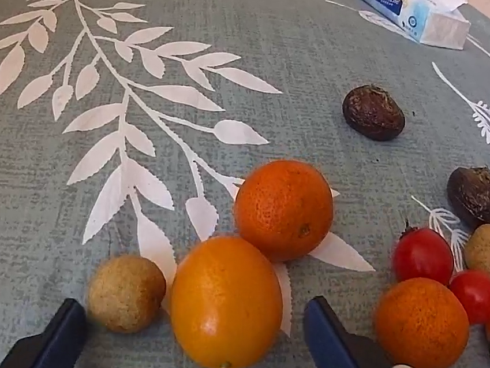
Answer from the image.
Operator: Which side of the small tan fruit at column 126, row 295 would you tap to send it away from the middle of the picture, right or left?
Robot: Right
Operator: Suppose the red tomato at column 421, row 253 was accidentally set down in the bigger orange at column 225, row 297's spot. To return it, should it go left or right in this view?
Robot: Right
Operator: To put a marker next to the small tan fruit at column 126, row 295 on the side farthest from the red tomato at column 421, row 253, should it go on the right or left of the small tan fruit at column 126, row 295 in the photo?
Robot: Left
